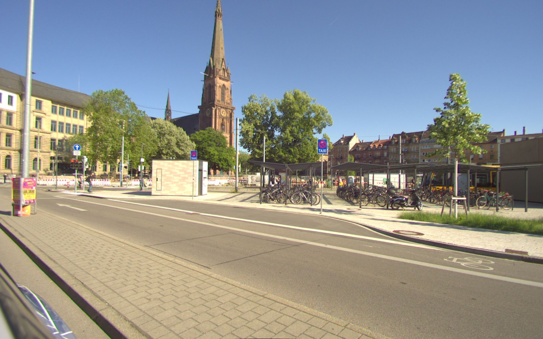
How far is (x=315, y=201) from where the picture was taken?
16901mm

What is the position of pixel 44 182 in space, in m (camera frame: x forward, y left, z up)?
(49.15, 38.75, -2.44)

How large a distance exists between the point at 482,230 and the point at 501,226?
3.38ft

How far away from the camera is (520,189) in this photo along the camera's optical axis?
2182 centimetres

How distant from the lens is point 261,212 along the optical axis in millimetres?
12670

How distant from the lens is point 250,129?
60.6 m

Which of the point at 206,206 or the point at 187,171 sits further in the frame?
the point at 187,171

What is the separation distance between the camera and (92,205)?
1526 cm

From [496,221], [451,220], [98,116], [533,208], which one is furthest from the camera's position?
[98,116]

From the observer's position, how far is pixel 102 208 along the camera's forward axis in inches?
540

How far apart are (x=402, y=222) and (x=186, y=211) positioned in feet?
30.4

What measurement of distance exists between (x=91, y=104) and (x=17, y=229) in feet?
217

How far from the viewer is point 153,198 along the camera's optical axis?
68.5 ft

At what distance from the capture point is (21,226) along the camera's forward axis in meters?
7.59

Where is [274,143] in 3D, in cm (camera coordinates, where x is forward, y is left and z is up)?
(5790, -156, 508)

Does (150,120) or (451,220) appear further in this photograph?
(150,120)

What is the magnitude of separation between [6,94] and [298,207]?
7484 centimetres

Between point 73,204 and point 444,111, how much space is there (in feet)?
62.1

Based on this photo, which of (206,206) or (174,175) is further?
(174,175)

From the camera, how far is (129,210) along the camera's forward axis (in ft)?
43.2

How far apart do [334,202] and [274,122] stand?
42009 millimetres

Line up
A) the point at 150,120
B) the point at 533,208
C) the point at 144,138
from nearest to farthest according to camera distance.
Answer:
the point at 533,208 → the point at 144,138 → the point at 150,120

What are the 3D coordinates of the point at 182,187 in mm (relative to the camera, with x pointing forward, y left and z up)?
(22138, 6657, -1434)
